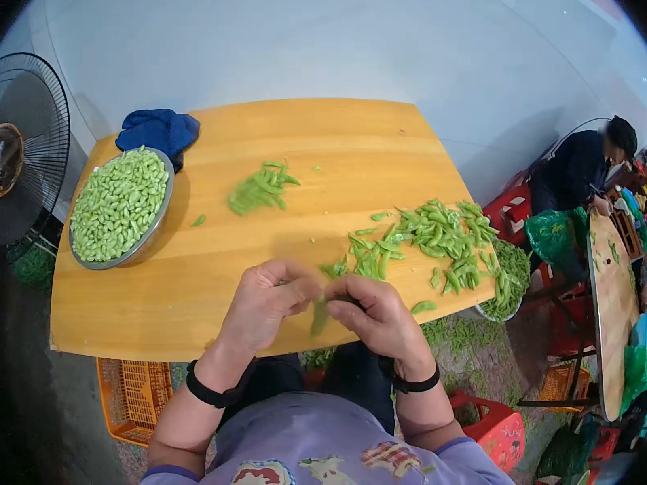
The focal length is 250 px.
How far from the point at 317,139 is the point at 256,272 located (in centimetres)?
38.1

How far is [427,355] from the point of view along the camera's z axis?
22.8cm

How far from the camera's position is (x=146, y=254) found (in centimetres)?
34.7

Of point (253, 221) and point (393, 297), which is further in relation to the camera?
point (253, 221)

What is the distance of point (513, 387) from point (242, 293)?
5.443ft

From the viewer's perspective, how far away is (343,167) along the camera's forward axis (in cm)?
48.7

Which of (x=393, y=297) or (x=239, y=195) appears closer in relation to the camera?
(x=393, y=297)

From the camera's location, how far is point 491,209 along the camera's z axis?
157.7 centimetres

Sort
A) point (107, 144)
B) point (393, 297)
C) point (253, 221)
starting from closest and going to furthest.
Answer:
point (393, 297)
point (253, 221)
point (107, 144)

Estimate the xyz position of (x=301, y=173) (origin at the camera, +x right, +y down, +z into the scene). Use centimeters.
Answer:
(-4.2, -13.3, 46.6)

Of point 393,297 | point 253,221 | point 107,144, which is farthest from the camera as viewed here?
point 107,144

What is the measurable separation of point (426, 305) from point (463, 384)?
1.059m

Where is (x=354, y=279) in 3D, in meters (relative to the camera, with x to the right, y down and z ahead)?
(0.030, 0.036, 0.236)

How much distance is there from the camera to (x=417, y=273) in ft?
1.337

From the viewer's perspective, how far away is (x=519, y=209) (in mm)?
1348

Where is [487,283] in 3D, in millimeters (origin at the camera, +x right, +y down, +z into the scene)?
(332, 83, 420)

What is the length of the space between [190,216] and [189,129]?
0.771 feet

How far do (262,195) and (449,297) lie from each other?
0.377m

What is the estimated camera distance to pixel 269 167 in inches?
17.69

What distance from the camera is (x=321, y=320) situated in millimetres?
250

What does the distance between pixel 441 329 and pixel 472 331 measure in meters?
0.209

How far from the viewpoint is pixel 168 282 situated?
1.089ft
